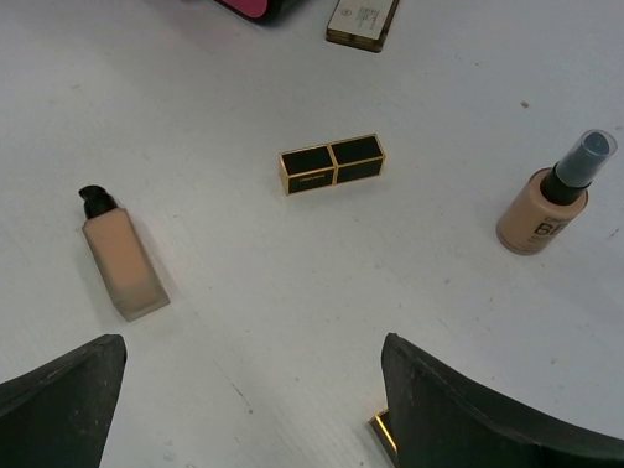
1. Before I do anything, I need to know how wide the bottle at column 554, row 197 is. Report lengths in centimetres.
3.6 centimetres
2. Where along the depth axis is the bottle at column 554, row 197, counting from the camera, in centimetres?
29.0 centimetres
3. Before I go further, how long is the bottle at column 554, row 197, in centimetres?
9.4 centimetres
